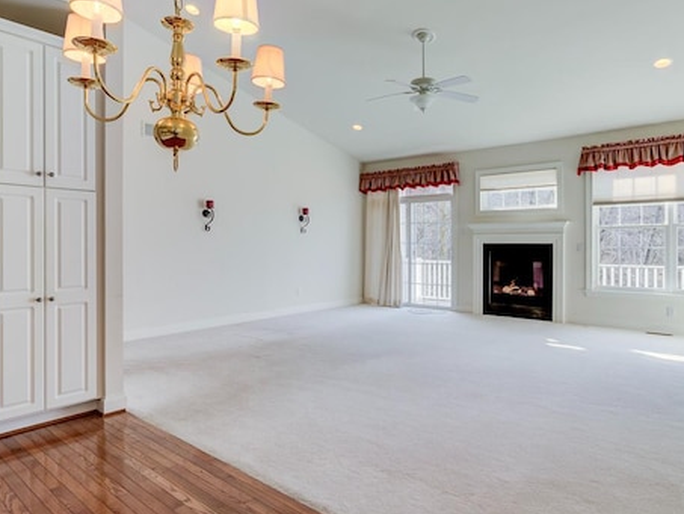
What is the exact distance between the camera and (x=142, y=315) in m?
5.77

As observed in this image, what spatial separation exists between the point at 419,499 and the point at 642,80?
16.3ft

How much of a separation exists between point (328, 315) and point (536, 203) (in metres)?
3.62

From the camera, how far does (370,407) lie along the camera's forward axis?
10.9 ft

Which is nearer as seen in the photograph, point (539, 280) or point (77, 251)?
point (77, 251)

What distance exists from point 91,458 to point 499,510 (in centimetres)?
212

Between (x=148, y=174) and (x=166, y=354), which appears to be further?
(x=148, y=174)

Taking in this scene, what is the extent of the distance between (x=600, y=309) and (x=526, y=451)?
4489 mm

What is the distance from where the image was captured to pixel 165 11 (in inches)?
206

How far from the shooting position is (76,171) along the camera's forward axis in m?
3.09

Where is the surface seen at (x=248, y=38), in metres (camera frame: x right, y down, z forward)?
(-1.04, -2.45, 5.28)

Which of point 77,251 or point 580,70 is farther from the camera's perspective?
point 580,70

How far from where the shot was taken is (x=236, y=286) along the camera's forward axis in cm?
682

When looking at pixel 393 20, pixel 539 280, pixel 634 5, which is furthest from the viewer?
pixel 539 280

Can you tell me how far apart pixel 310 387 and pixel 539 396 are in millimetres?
1771

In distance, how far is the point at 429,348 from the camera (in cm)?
511

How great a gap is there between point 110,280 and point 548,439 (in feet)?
9.80

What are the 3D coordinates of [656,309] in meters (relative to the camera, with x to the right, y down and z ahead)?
(4.02, 0.66, 5.83)

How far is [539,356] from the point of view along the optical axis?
15.4ft

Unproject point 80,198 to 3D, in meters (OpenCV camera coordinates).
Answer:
(-1.69, -0.38, 3.11)

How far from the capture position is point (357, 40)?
4.87 metres

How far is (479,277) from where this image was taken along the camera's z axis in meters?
7.45

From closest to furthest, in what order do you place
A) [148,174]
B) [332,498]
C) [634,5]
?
[332,498], [634,5], [148,174]
